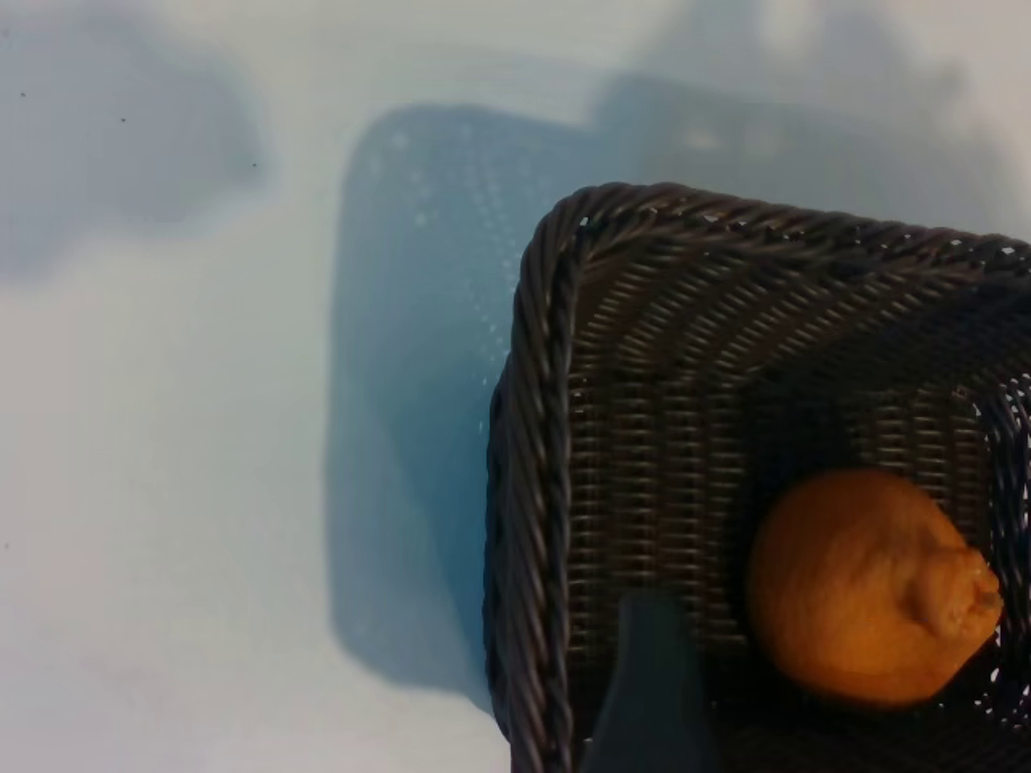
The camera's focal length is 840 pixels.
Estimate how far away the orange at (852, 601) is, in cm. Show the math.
Real size ≈ 8.0 cm
Endpoints: (781, 673), (943, 511)
Apparent size = sqrt((943 - 781)^2 + (673 - 511)^2) = 229 px
Depth = focal length * real size / apparent size = 840 * 8.0 / 229 = 29.3 cm
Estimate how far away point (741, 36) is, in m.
0.36
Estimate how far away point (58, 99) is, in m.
0.26
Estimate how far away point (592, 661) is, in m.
0.29
